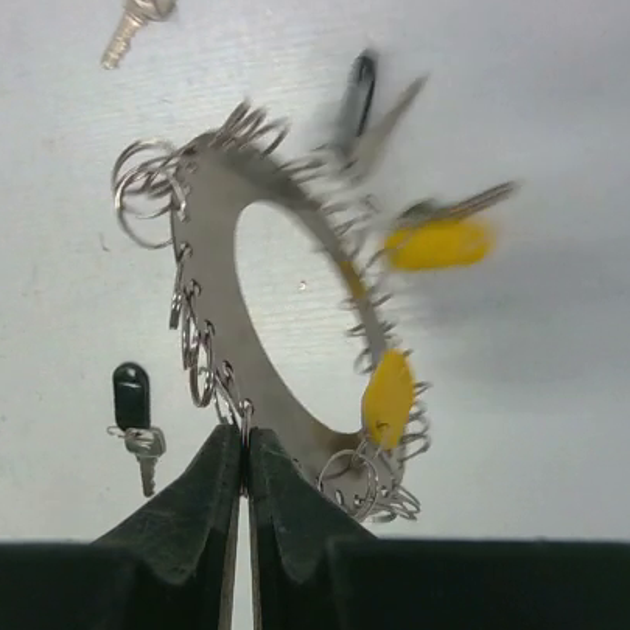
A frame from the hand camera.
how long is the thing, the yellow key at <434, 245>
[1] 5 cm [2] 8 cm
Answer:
1
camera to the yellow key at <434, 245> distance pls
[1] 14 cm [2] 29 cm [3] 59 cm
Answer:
2
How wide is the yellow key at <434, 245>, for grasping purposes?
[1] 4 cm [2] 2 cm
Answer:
2
